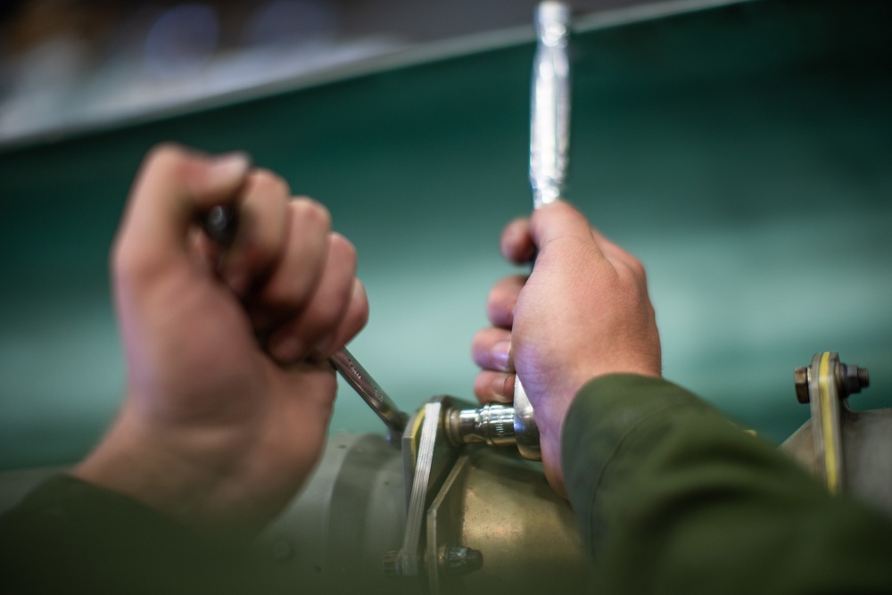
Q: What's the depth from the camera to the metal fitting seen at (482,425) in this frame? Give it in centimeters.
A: In camera coordinates, the metal fitting seen at (482,425) has a depth of 35.4 cm.
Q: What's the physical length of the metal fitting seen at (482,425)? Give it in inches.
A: The span of the metal fitting seen at (482,425) along its longest direction is 1.0 in.
